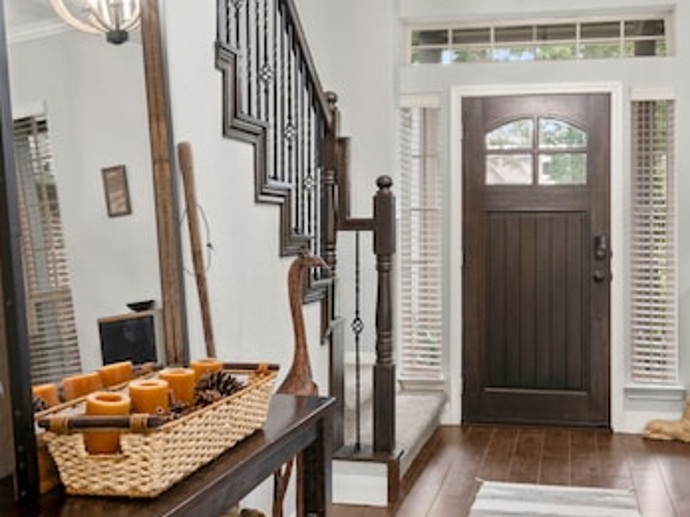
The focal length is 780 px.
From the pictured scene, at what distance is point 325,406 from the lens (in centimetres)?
184

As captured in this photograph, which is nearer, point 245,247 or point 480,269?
point 245,247

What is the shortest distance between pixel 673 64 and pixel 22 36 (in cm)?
409

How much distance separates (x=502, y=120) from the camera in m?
4.73

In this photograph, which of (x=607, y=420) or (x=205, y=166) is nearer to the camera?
(x=205, y=166)

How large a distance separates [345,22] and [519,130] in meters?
1.27

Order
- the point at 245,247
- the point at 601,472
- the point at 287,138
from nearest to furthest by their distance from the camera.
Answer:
the point at 245,247, the point at 287,138, the point at 601,472

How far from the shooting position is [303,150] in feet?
10.1

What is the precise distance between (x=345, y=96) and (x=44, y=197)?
3.52 m

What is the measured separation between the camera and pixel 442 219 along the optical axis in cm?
488

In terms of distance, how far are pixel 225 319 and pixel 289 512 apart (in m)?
0.89

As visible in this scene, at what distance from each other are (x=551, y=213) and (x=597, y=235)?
0.30 metres

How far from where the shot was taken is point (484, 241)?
15.7 ft

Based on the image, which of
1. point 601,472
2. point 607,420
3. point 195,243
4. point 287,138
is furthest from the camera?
point 607,420

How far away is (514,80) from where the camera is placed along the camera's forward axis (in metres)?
4.72

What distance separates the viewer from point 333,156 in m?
3.38

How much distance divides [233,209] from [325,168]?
3.52 feet

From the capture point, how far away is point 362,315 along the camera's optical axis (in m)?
4.89

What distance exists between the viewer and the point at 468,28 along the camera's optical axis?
4.97 m

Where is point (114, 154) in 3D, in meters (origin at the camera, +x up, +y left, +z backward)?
(0.22, 0.49, -1.70)

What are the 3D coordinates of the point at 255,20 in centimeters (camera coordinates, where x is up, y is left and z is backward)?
(79, 29, -262)

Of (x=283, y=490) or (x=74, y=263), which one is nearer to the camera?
(x=74, y=263)

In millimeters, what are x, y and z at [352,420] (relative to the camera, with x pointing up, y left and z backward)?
(-794, -46, -3882)
